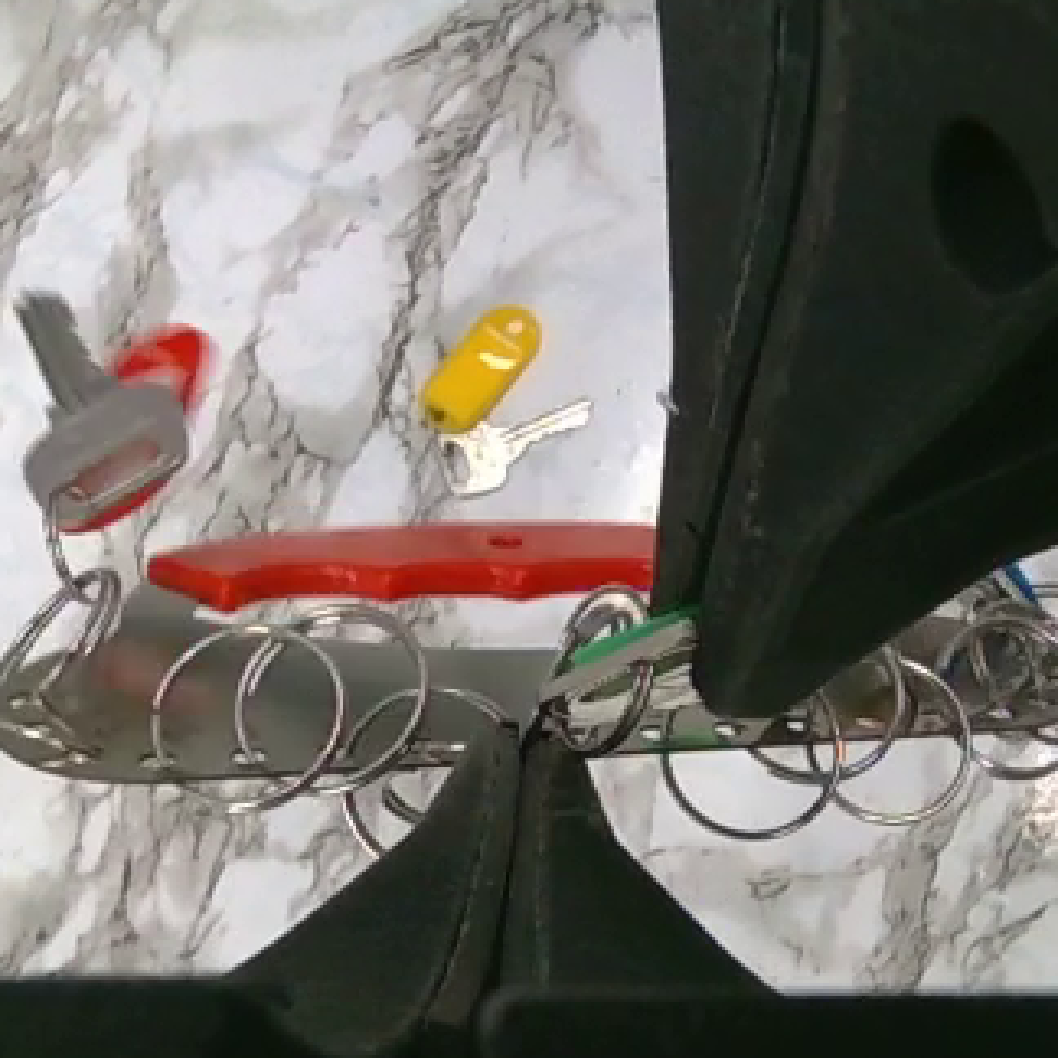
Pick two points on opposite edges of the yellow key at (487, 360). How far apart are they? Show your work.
Actual size ≈ 4.9 cm
Endpoints: (433, 426), (527, 314)
Size in pixels = √((527 − 433)² + (426 − 314)²) = 146 px
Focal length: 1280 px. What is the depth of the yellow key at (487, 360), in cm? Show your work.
Depth = focal length × actual size ÷ size in pixels = 1280 × 4.9 ÷ 146 = 43.0 cm
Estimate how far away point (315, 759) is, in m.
0.15
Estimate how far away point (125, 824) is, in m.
0.41
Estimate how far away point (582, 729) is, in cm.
14.0
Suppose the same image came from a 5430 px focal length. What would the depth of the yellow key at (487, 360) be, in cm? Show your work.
Depth = focal length × actual size ÷ size in pixels = 5430 × 4.9 ÷ 146 = 182.2 cm
